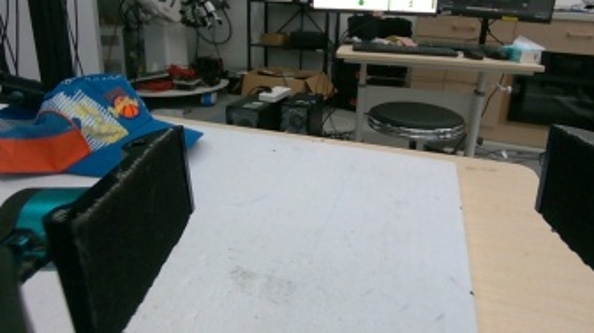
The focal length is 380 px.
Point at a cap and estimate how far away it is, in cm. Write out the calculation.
Position in the image: (81, 129)
Endpoints: (53, 89), (92, 174)
Span in the image = sqrt((92 - 53)^2 + (174 - 89)^2) = 94 px
Real span ≈ 10.9 cm
Depth = focal length * real span / span in the image = 380 * 10.9 / 94 = 44.1 cm
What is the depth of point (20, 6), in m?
1.470
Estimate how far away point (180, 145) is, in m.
0.088
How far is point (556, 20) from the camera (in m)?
2.209
